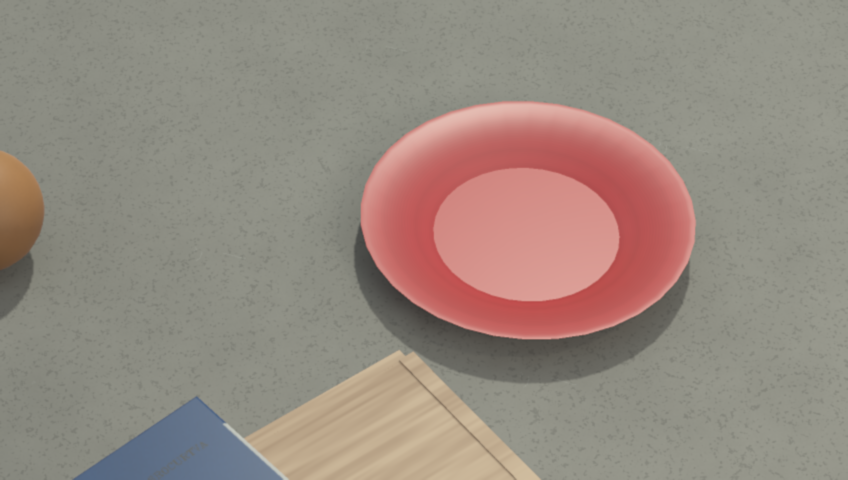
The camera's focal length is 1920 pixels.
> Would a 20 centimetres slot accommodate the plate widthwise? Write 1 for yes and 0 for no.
1
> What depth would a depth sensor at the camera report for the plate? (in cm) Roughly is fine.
90 centimetres.
